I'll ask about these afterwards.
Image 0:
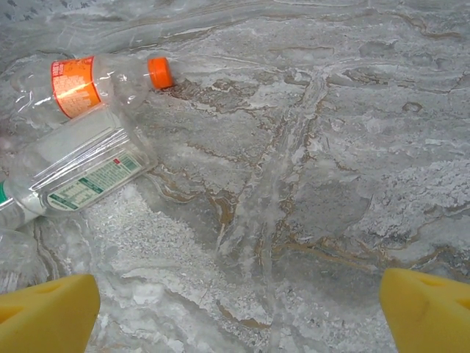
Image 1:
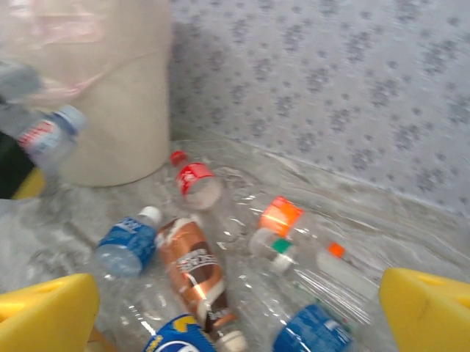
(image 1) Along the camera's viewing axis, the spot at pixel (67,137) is 30.9 cm out.
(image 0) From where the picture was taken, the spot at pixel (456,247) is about 18.4 cm away.
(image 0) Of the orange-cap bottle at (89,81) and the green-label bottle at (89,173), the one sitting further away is the orange-cap bottle.
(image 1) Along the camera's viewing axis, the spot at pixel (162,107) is 51.7 cm out.
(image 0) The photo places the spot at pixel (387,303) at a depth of 9.0 cm.
